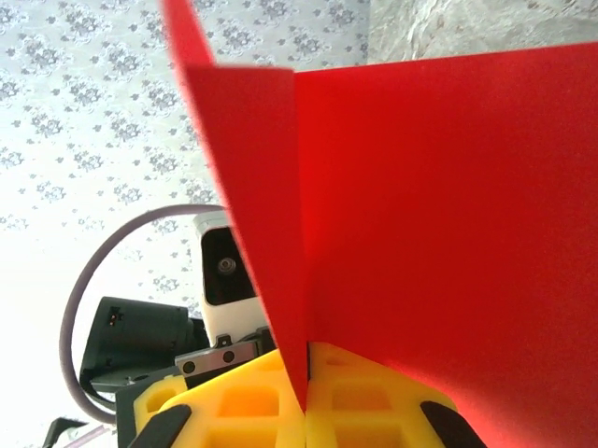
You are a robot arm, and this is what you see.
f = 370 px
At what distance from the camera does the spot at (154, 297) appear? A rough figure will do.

67 centimeters.

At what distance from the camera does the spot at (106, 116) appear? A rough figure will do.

62 centimeters.

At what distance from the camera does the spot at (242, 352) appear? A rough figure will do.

19 centimeters.

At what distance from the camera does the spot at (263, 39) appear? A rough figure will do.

66 centimeters.

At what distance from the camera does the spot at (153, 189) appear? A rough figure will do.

66 centimeters.

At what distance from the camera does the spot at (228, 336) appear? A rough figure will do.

19 centimeters.

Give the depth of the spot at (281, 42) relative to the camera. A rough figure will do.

66 centimeters.

